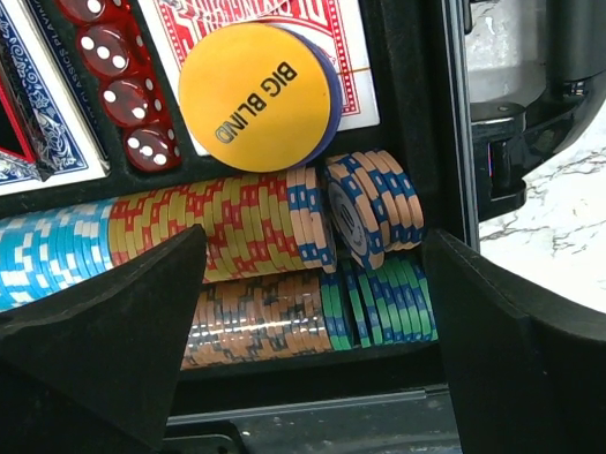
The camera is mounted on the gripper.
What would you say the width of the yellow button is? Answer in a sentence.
That'd be about 4.7 cm.
